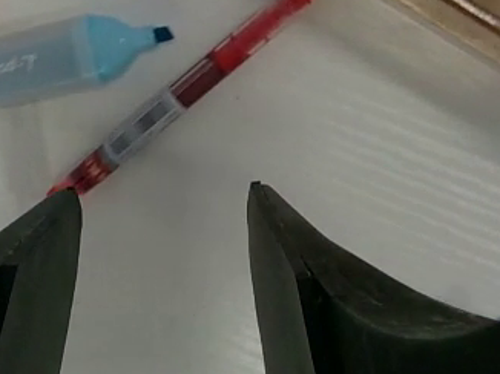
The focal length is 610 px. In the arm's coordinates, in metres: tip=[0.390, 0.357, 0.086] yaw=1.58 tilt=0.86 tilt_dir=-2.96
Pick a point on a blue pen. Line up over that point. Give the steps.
Blue pen: pixel (74, 55)
Where the gripper would land: (203, 174)
Offset right in the picture ≈ -0.039 m
Offset up in the picture ≈ 0.039 m
Picture right, in the arm's axes = (cos(yaw), sin(yaw)) = (cos(1.58), sin(1.58)) = (-0.009, 1.000)
Picture up, in the arm's axes = (-sin(yaw), cos(yaw)) = (-1.000, -0.009)
Move = offset right * picture right + offset up * picture up = -0.039 * (-0.009, 1.000) + 0.039 * (-1.000, -0.009) = (-0.039, -0.039) m
Target = tip + move = (0.390, 0.357) + (-0.039, -0.039) = (0.351, 0.318) m
Distance to move = sqrt((-0.039)^2 + (-0.039)^2) = 0.055 m
Lined up already (within 0.02 m)? 0.055 >= 0.02, so no
